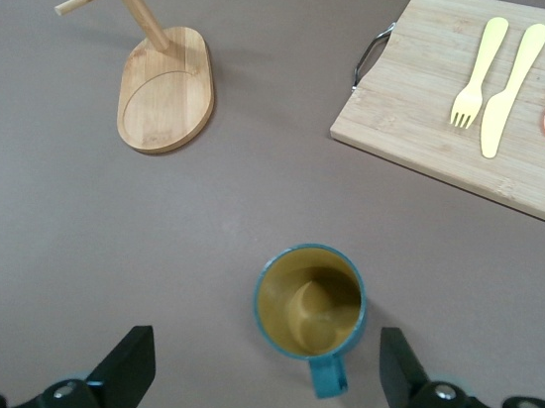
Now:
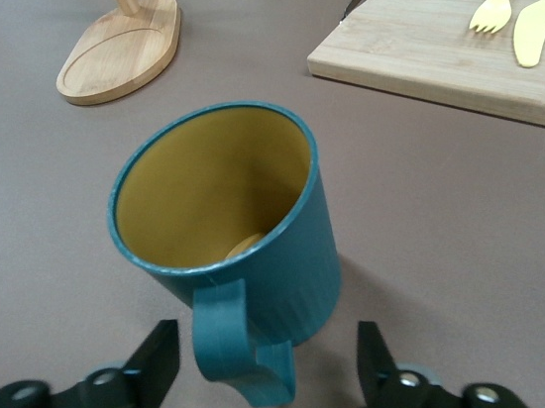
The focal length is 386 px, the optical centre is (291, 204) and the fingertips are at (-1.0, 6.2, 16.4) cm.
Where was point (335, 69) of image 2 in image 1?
[352, 141]
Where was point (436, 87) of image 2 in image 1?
[425, 168]
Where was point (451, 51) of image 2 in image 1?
[437, 134]
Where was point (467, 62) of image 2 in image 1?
[447, 148]
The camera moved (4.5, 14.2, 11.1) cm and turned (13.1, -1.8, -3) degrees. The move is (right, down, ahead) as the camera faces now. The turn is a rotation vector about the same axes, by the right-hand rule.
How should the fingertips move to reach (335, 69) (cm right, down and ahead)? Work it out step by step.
Same point in image 1: (352, 141)
Lens distortion: small
With the camera's turn undone = (352, 141) rotated by (-13.1, 1.8, 3) degrees = (365, 233)
Shift in y = 233 - 69 = 164 px
Pixels from centre = 233 - 204 = 29 px
Depth = (focal length * move down - pixels from centre * move ahead) / shift = (386 * 14.2 - 29 * 11.1) / 164 = (5481.2 - 321.9) / 164 = 5159.3 / 164 = 31.5 cm
Right of the camera = (x - centre x) * depth / focal length = (335 - 291) * 31.5 / 386 = 3.6 cm
Down from the camera = (y - centre y) * depth / focal length = (69 - 204) * 31.5 / 386 = -11.0 cm
From the fingertips = (right, down, depth) - fingertips = (3.6, -11.0, 31.5) - (-1.0, 6.2, 16.4) = (4.6, -17.2, 15.1) cm
Between the fingers? no
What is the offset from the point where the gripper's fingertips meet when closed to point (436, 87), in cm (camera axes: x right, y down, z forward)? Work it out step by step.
Same point in image 1: (425, 168)
Lens distortion: small
With the camera's turn undone = (425, 168) rotated by (-13.1, 1.8, 3) degrees = (439, 264)
Shift in y = 264 - 87 = 177 px
Pixels from centre = 264 - 204 = 60 px
Depth = (focal length * move down - pixels from centre * move ahead) / shift = (386 * 14.2 - 60 * 11.1) / 177 = (5481.2 - 666) / 177 = 4815.2 / 177 = 27.2 cm
Right of the camera = (x - centre x) * depth / focal length = (436 - 291) * 27.2 / 386 = 10.2 cm
Down from the camera = (y - centre y) * depth / focal length = (87 - 204) * 27.2 / 386 = -8.2 cm
From the fingertips = (right, down, depth) - fingertips = (10.2, -8.2, 27.2) - (-1.0, 6.2, 16.4) = (11.2, -14.4, 10.8) cm
Between the fingers? no
